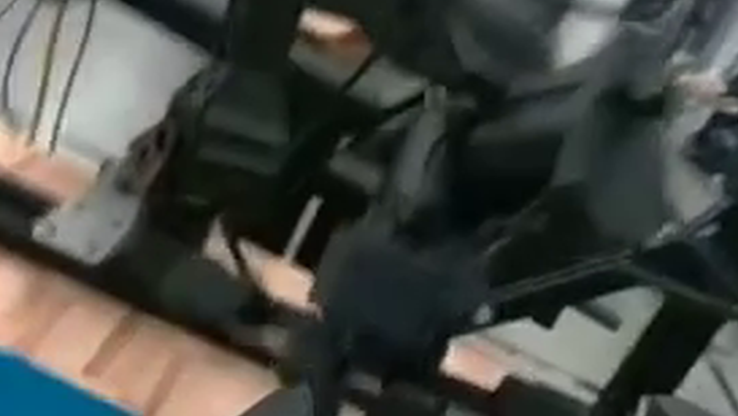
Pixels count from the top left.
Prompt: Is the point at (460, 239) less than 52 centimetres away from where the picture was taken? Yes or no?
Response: yes

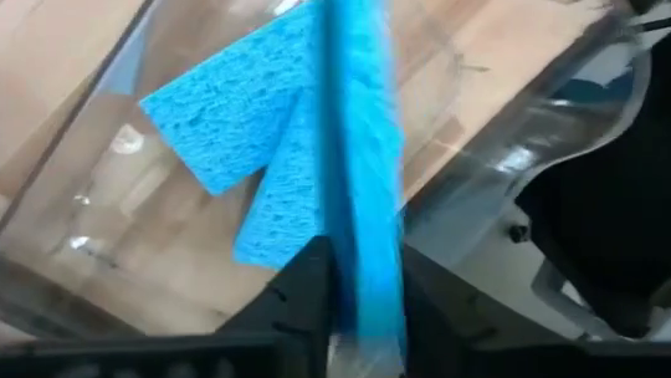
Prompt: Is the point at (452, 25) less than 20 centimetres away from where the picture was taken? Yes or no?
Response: no

